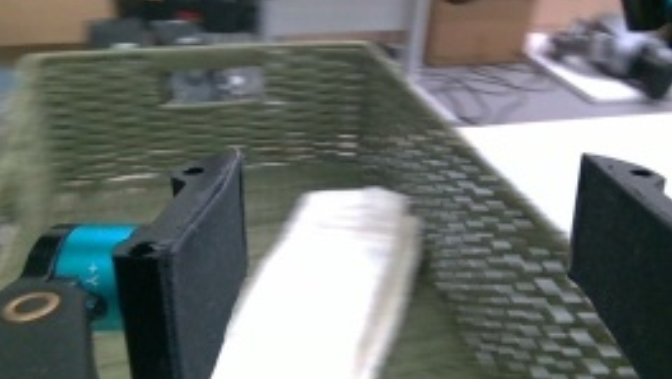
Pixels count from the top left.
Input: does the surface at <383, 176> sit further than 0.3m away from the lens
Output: yes
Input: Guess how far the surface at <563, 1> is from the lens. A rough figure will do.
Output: roughly 3.0m
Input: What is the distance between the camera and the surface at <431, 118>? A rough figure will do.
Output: roughly 0.4m
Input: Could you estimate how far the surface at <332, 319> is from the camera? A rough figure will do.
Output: roughly 0.3m
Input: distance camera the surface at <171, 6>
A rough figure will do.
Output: roughly 2.7m
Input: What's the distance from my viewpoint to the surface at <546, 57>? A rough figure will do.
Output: roughly 2.7m
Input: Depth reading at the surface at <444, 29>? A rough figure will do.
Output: roughly 2.5m
